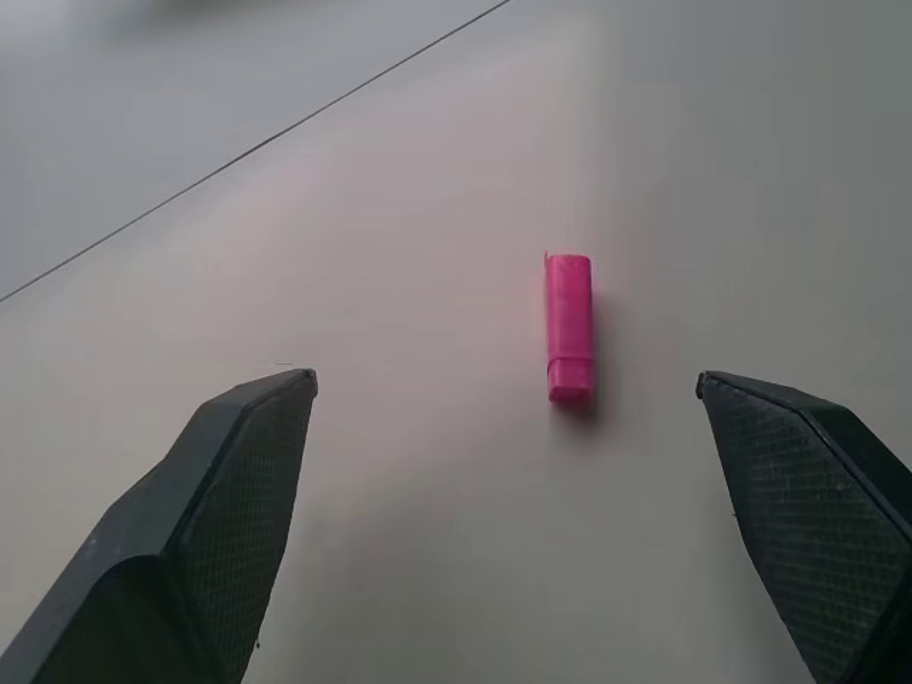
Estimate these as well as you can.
Camera-to-cap range? 12.0 cm.
Estimate the physical length of the cap from the picture. 3.5 cm.
